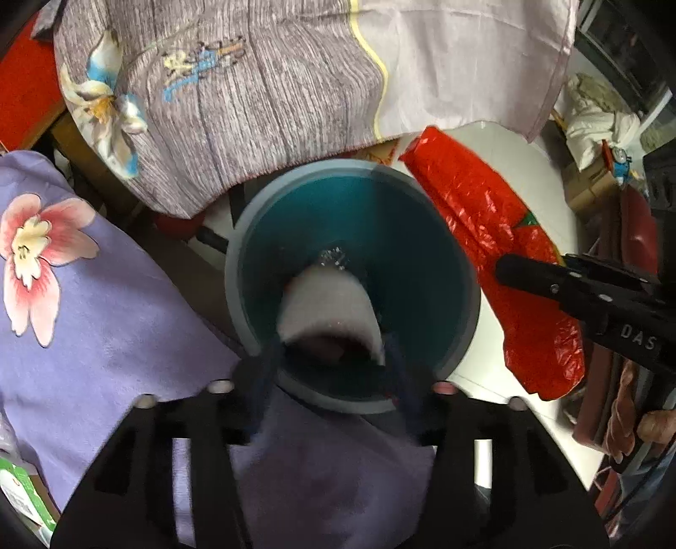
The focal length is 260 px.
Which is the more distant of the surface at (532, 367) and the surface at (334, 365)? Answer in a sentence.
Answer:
I think the surface at (334, 365).
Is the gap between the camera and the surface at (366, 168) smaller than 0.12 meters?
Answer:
no
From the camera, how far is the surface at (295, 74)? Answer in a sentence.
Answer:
I'd estimate 0.226 meters.
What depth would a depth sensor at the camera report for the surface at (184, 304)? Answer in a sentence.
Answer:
The camera is 0.156 meters from the surface at (184, 304).
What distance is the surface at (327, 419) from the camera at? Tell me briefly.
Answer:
Depth: 0.167 meters.
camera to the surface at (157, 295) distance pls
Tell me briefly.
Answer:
Maybe 0.143 meters.
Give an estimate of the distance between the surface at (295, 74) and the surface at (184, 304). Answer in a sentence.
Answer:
I'd say 0.259 meters.
